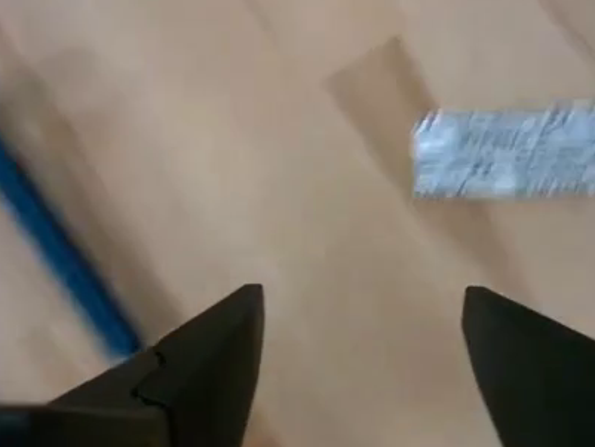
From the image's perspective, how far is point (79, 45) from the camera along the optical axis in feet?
0.598

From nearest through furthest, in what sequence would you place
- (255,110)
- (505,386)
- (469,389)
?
(505,386), (469,389), (255,110)

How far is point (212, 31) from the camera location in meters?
0.178

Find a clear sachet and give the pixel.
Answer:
[540, 149]

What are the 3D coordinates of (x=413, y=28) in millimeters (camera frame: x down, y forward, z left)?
(-70, 172, -42)

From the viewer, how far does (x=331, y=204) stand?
165 mm

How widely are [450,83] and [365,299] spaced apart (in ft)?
0.267

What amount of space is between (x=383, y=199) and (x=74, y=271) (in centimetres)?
10.4

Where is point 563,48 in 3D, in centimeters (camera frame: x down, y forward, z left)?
(-6.3, 16.6, -9.5)

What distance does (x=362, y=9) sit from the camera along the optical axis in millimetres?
175

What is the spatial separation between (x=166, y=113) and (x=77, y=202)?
44 mm

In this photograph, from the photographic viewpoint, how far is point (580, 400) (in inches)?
2.47

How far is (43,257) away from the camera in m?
0.162

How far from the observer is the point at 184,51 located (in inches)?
7.02

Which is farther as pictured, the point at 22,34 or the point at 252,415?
the point at 22,34

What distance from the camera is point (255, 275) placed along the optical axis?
0.535 ft

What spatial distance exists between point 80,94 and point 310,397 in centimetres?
13.4

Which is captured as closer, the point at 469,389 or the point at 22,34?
the point at 469,389
